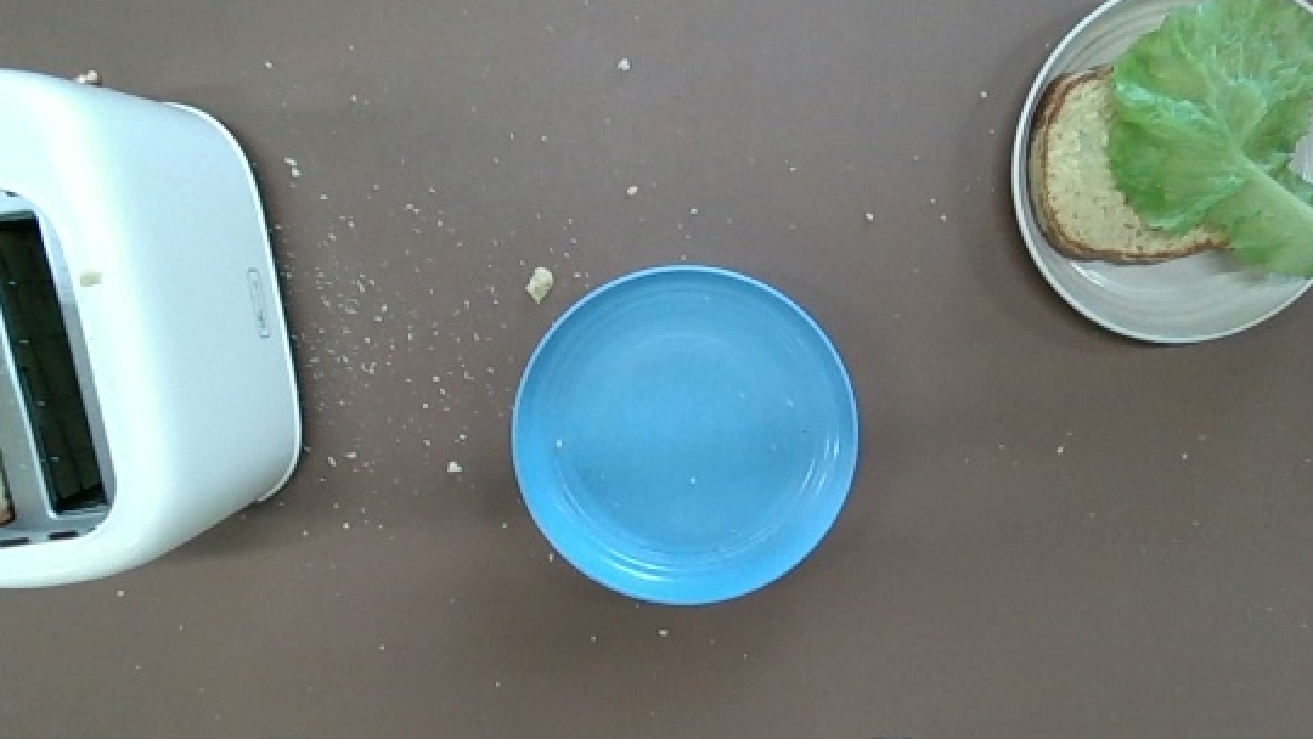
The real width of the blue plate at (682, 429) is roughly 19.9 cm.
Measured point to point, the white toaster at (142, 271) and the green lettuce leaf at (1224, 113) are 52.8 cm apart.
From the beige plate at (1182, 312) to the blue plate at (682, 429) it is 29.5 cm.
